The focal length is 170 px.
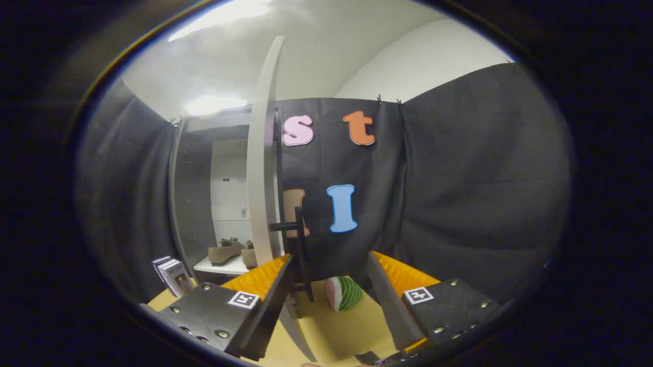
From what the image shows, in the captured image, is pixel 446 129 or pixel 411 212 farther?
pixel 411 212

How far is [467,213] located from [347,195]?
0.65 m

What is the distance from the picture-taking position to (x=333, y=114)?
963mm

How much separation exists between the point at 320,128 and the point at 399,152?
0.52 m

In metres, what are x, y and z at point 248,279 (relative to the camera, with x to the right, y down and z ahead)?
(-0.061, 0.075, 0.095)

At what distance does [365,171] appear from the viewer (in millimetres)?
955

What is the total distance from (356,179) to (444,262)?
73.0 centimetres

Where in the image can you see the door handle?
[300,244]

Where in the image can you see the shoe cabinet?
(196, 193)

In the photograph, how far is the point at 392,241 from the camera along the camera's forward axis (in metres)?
0.97

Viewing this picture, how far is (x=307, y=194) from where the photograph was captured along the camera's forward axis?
0.95m

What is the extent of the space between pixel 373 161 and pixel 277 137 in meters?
0.64

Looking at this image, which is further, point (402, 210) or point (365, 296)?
point (402, 210)

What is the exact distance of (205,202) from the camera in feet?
1.88

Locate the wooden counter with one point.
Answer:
[336,326]

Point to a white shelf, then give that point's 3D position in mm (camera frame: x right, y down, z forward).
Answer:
(220, 265), at (-377, 295, 420)

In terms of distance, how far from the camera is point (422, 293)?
0.213 ft

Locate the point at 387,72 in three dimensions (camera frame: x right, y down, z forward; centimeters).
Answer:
(49.2, -117.7, 104.1)

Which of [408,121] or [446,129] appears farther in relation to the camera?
[408,121]

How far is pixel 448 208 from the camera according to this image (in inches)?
26.18

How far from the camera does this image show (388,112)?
37.83 inches
